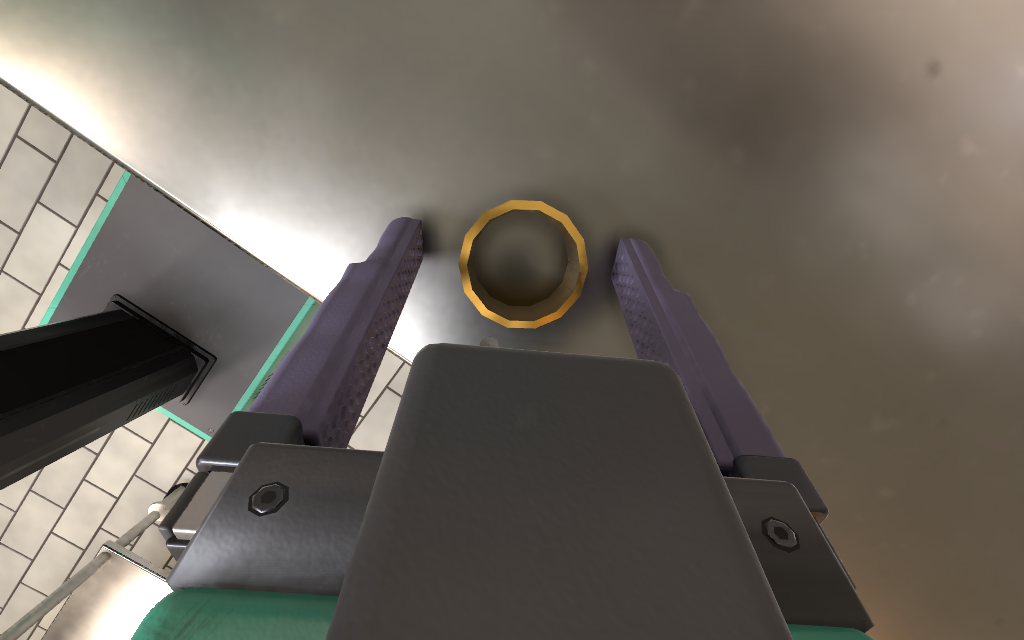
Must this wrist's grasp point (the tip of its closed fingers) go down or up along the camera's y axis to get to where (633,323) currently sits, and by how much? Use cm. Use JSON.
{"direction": "down", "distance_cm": 2.8}

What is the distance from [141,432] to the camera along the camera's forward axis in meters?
1.147

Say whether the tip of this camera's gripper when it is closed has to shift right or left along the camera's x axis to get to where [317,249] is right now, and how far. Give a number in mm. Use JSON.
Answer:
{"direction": "left", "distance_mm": 79}

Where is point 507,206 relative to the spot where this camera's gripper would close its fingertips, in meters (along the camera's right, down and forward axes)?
(-0.004, -0.010, -0.023)

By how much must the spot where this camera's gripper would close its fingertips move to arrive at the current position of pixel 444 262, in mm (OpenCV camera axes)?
(-30, 4, 7)

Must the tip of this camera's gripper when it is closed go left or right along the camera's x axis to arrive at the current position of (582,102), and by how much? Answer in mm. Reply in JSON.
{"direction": "right", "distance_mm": 23}

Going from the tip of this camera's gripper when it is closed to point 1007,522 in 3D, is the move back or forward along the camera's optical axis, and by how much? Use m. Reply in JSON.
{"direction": "forward", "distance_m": 0.037}

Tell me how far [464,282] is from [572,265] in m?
0.042

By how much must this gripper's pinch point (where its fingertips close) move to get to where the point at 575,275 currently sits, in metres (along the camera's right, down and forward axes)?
(0.019, 0.012, -0.014)

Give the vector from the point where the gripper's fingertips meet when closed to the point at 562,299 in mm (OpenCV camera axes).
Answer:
(15, 20, -11)

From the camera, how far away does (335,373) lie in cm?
9.1

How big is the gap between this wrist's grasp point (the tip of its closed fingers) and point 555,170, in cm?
3.3

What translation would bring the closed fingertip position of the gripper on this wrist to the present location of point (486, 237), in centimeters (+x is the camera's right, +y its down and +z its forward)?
(-1.3, -0.5, 0.5)

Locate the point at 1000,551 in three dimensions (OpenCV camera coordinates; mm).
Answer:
(230, 109, 207)

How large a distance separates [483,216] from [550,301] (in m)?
0.044

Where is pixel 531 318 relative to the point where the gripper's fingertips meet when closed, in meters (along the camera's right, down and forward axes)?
(0.004, 0.026, -0.011)

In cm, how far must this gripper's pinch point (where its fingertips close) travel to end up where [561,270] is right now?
2.0

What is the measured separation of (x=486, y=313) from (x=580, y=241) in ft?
0.131

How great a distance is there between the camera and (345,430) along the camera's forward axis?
0.305 feet

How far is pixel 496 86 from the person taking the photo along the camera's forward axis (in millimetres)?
160
